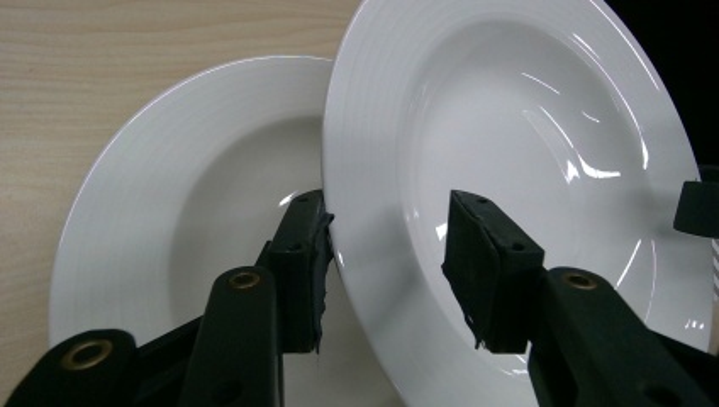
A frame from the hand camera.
Compute the depth of the spot at pixel x=129, y=90 in camera coordinates. Give it in meters.
0.183
Which is farther from the spot the photo was taken from, the spot at pixel x=616, y=214 or the spot at pixel x=282, y=285?
spot at pixel x=616, y=214
Report the depth value at the spot at pixel x=372, y=390. Give it in meters.
0.164
For this photo, is the spot at pixel x=267, y=143 or the spot at pixel x=395, y=134 closer to the camera?
spot at pixel x=395, y=134
how far away is the spot at pixel x=626, y=66 from the camera in this shot
Give it in meters.
0.186
The spot at pixel x=282, y=285 is how far from the spot at pixel x=267, y=143 in meters?
0.106
